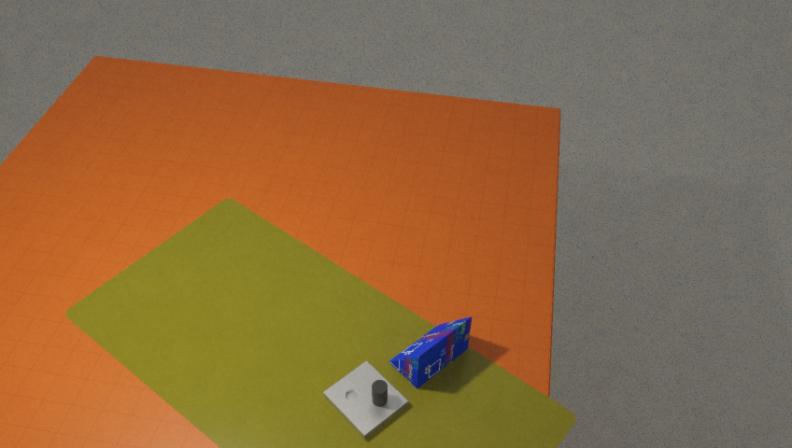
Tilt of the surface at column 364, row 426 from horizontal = 1 deg
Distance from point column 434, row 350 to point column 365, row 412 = 11.1 centimeters
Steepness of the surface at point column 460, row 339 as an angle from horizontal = 90 deg
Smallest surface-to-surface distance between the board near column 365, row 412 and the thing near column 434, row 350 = 2.4 centimeters
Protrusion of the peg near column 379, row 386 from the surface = 3.0 centimeters
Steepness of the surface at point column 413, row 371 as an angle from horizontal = 90 deg
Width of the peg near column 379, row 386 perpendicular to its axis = 1.9 centimeters
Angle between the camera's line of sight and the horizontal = 45 deg
